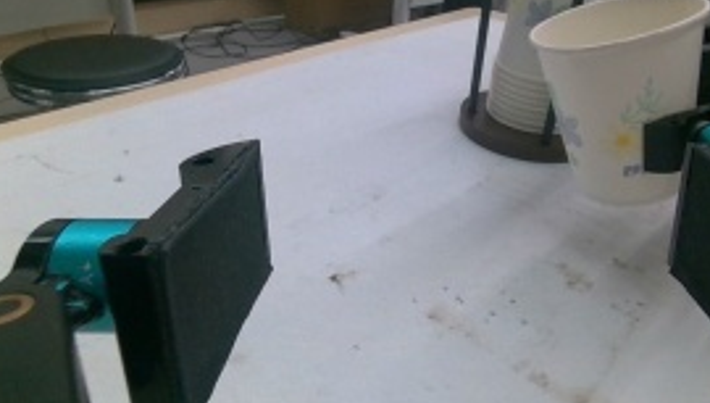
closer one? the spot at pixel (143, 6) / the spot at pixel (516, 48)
spot at pixel (516, 48)
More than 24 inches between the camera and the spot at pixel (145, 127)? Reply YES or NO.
NO
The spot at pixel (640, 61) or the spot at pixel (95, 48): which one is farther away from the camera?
spot at pixel (95, 48)
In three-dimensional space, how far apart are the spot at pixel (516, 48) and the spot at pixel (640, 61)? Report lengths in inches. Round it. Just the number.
6
